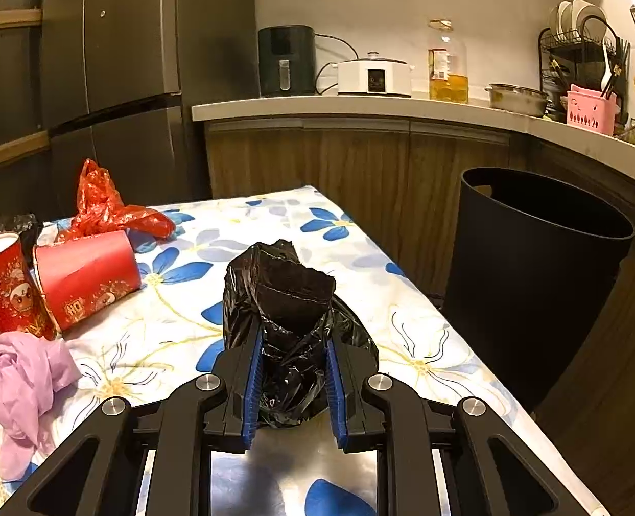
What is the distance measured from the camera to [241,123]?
2.710 ft

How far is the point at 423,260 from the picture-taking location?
0.921 m

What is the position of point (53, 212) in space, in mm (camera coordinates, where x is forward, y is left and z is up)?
(1003, 1166, 196)

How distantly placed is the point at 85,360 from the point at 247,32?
1362 mm

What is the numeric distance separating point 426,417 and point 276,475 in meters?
0.089

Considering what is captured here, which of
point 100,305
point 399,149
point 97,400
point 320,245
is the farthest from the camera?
point 399,149

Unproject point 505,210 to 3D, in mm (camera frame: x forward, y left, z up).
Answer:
(225, -159, 38)

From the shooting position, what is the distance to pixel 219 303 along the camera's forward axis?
0.740ft

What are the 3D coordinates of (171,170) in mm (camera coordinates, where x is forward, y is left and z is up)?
(800, 418, 250)

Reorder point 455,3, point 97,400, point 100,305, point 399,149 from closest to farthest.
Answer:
point 97,400
point 100,305
point 399,149
point 455,3

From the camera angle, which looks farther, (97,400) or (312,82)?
(312,82)

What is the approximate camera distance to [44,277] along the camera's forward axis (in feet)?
0.509

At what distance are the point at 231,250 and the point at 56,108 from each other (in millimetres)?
1140

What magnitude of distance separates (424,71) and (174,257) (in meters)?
1.265

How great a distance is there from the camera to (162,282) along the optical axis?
0.242 meters

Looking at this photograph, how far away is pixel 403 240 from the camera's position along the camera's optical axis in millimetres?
903

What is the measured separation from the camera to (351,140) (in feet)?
2.604

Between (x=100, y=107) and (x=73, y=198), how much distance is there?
426 millimetres

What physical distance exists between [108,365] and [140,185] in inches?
33.49

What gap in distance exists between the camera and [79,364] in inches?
6.17

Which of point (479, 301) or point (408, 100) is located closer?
point (479, 301)

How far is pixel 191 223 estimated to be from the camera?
372 mm

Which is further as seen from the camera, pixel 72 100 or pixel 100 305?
pixel 72 100
